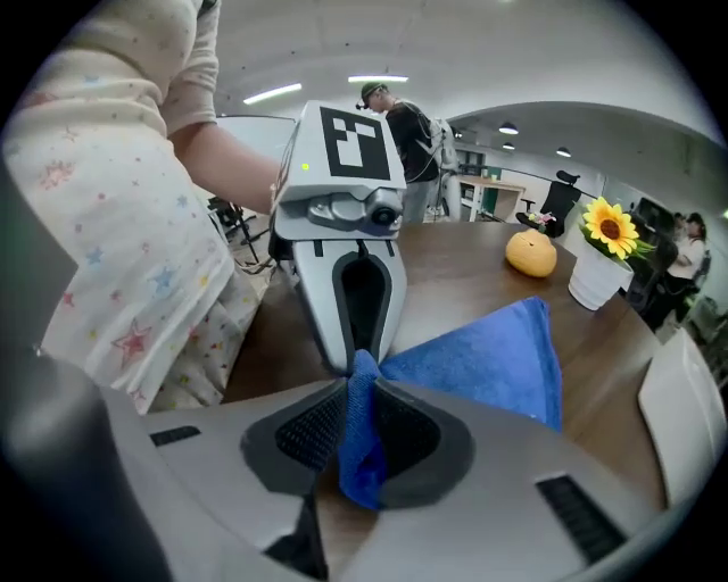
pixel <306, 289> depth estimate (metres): 0.11
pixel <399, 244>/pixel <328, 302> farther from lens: pixel <399, 244>
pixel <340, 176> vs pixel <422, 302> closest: pixel <340, 176>
